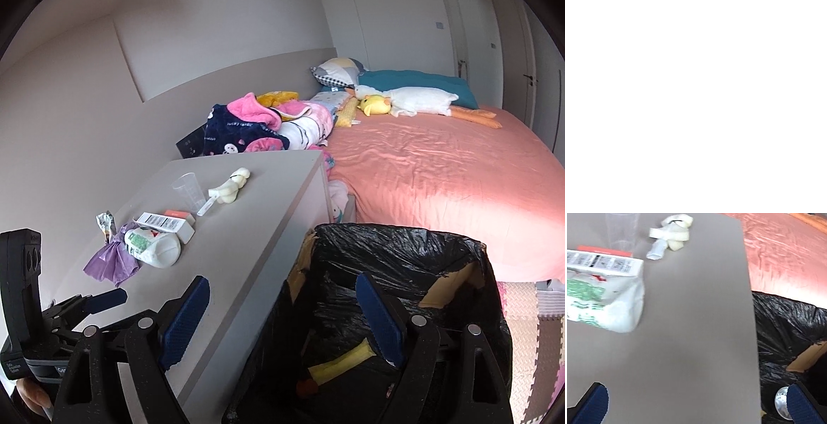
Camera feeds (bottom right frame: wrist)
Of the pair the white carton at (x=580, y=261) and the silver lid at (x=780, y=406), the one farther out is the silver lid.
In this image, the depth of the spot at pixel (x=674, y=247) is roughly 10.5 inches.
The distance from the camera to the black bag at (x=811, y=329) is 17.4 inches.
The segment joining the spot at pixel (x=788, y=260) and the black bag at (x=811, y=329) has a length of 24.3 inches.
